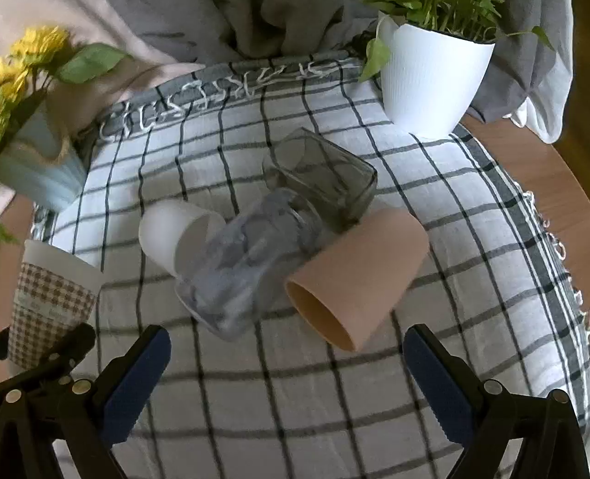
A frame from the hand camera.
the surface at [371, 478]-the surface at [247, 113] closer to camera = surface at [371, 478]
the surface at [376, 370] depth (cm) = 20.7
the surface at [180, 416] distance from lens (cm) = 19.8
farther object (the surface at [471, 253] | the surface at [284, 234]) = surface at [471, 253]
